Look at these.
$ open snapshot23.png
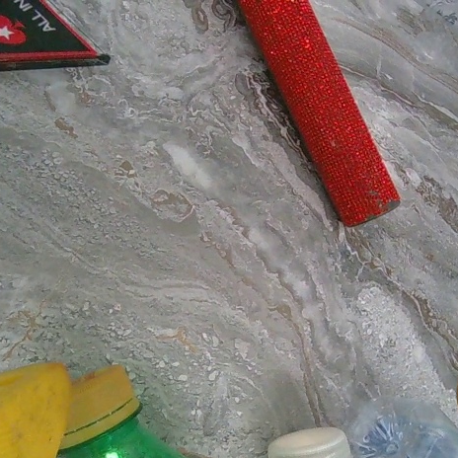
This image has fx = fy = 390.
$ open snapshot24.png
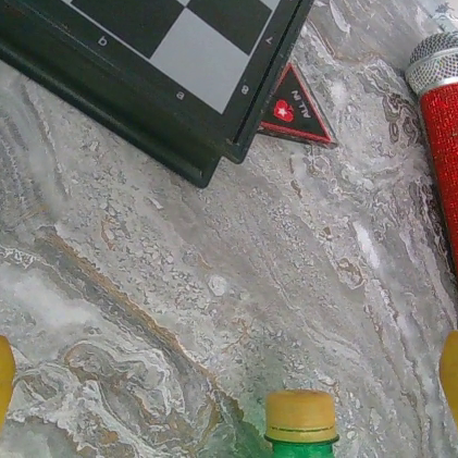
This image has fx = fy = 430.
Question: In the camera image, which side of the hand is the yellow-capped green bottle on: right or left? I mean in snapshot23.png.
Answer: Left

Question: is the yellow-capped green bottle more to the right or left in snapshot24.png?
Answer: Right

